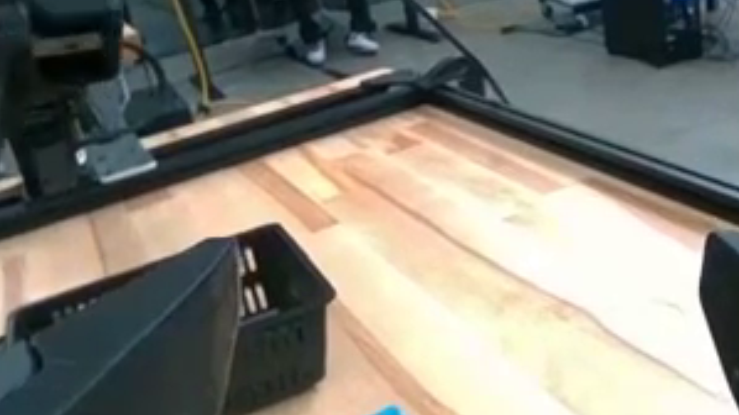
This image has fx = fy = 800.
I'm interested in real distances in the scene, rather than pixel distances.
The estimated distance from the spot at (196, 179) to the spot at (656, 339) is 48.1 centimeters.
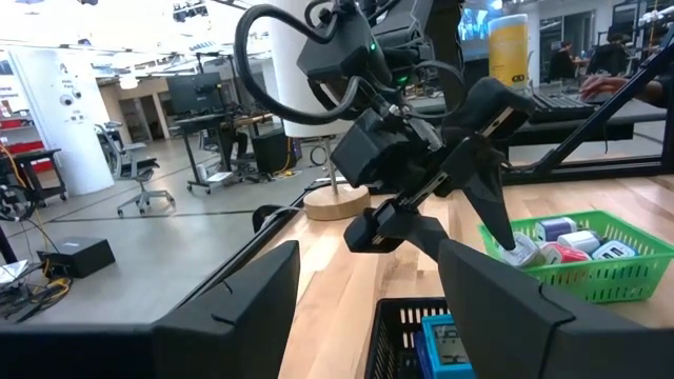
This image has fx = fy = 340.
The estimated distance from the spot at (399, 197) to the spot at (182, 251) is 277.4 centimeters.
